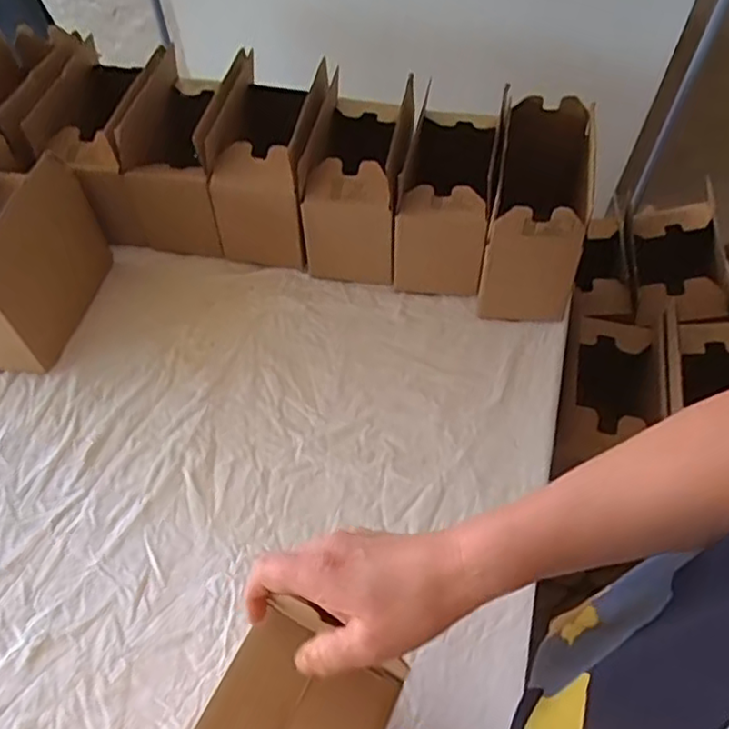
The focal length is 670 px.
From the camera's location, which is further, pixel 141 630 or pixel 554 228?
pixel 554 228

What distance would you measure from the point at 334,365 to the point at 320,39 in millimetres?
635

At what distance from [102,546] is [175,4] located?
1011 millimetres

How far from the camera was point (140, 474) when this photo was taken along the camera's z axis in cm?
71.7

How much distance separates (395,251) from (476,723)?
505 millimetres

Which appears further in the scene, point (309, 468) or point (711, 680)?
point (309, 468)

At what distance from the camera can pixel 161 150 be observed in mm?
904

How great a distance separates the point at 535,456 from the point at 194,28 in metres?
1.029

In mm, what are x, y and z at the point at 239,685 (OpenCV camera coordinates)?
(-77, 198, 411)

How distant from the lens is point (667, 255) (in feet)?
3.423

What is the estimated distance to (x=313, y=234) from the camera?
0.820 m

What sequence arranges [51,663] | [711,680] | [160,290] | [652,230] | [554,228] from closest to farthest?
[711,680], [51,663], [554,228], [160,290], [652,230]

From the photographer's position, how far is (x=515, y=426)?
2.441 feet

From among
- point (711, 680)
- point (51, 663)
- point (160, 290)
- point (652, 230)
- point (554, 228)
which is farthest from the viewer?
point (652, 230)

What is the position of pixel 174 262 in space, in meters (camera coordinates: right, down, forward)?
(-0.258, -0.139, 0.907)

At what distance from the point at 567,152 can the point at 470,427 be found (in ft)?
1.256

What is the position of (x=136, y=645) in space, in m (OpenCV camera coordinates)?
(-0.209, 0.259, 0.614)

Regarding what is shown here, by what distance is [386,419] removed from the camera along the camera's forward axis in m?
0.754

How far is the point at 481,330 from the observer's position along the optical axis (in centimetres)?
83.1

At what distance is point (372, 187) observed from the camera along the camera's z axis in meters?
0.766

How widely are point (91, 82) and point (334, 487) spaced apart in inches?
23.82

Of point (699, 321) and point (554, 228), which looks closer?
point (554, 228)

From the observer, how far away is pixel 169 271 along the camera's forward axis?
2.950 ft
